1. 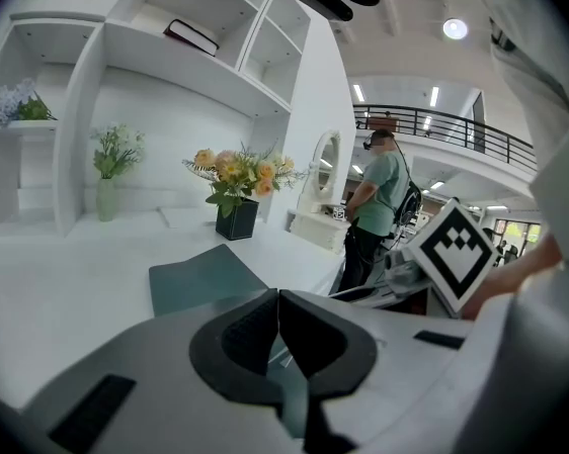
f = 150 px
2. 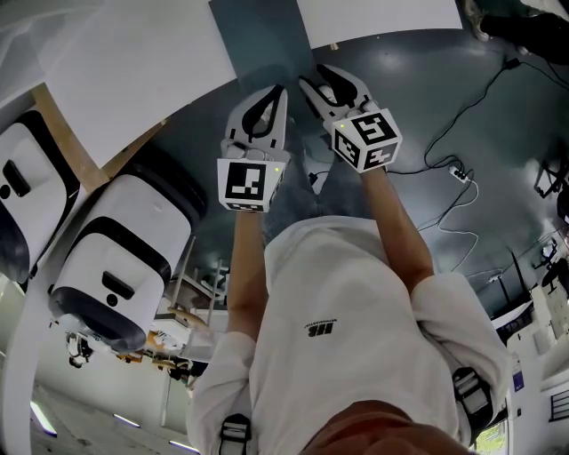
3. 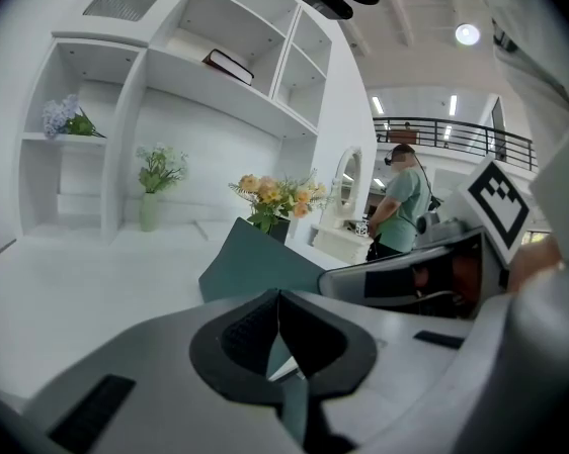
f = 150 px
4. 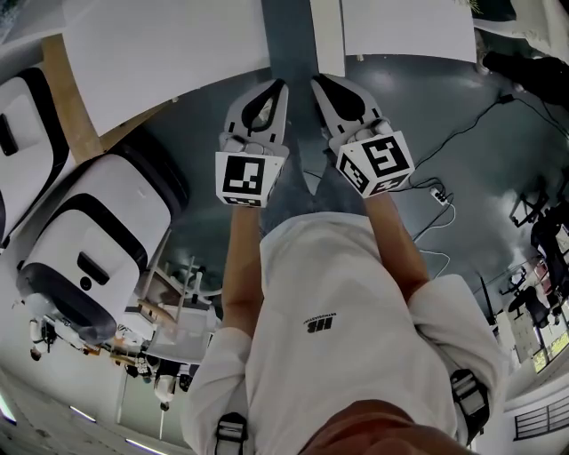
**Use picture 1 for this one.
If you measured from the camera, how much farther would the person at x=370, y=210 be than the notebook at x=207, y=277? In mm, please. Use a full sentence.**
The extra depth of the person at x=370, y=210 over the notebook at x=207, y=277 is 891 millimetres.

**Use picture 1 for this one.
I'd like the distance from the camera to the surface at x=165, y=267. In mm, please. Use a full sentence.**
The distance between the lens and the surface at x=165, y=267 is 239 millimetres.

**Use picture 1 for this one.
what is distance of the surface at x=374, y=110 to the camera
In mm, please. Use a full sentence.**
The surface at x=374, y=110 appears at a camera distance of 3303 millimetres.

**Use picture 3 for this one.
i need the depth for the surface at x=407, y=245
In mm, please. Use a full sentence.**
The distance between the lens and the surface at x=407, y=245 is 1091 millimetres.

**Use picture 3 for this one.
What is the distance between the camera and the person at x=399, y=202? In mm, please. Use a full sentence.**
The z-distance from the camera to the person at x=399, y=202 is 991 millimetres.

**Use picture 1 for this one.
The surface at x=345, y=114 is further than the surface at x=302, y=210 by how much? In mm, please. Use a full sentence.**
The depth of the surface at x=345, y=114 exceeds that of the surface at x=302, y=210 by 245 millimetres.

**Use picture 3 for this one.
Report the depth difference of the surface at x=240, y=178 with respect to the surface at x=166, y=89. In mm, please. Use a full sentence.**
The difference in camera distance, the surface at x=240, y=178 minus the surface at x=166, y=89, is 373 millimetres.

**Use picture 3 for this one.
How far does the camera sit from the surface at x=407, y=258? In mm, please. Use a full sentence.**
The surface at x=407, y=258 lies at roughly 91 millimetres from the camera.

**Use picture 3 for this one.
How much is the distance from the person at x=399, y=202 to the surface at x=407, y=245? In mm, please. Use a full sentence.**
The Euclidean distance from the person at x=399, y=202 to the surface at x=407, y=245 measures 382 millimetres.

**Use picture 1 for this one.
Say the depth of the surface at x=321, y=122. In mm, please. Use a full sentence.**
The surface at x=321, y=122 has a depth from the camera of 1198 millimetres.

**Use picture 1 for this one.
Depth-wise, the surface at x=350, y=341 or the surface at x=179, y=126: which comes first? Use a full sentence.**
Of the surface at x=179, y=126 and the surface at x=350, y=341, the one nearer the lens is the surface at x=350, y=341.

